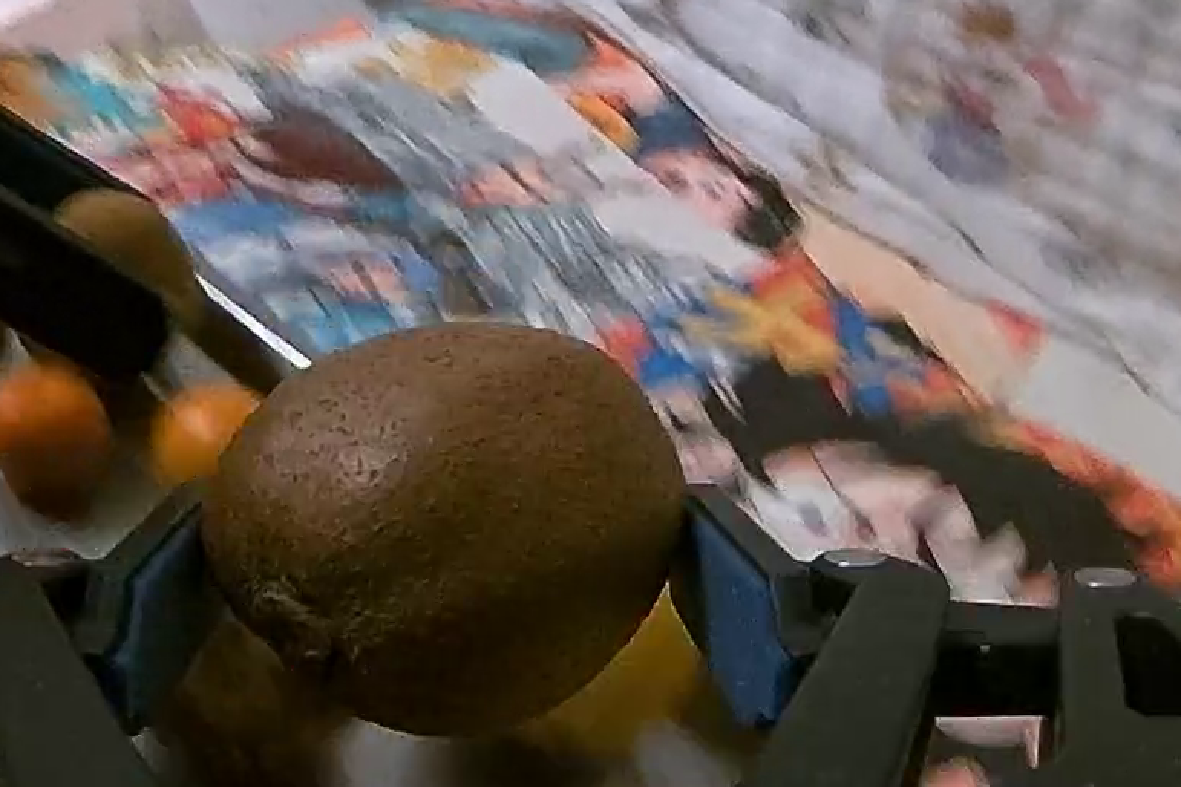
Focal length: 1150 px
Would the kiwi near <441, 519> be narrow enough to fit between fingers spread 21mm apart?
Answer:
no
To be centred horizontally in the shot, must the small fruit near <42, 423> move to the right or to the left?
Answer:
right
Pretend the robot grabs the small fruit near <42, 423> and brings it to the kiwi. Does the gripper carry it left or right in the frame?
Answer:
right
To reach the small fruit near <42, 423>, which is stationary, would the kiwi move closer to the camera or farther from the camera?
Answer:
farther
